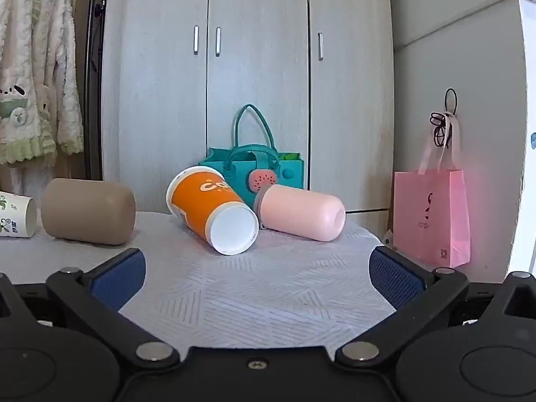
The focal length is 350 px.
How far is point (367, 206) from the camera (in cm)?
126.7
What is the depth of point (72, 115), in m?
0.979
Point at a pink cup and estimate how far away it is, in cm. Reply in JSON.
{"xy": [297, 212], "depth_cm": 43.2}
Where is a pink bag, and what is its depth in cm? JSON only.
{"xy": [429, 218], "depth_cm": 89.6}
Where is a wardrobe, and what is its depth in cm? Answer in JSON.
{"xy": [237, 3], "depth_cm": 108.1}
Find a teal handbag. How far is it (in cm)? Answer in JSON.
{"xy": [247, 167], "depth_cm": 94.8}
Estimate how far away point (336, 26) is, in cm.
115.3
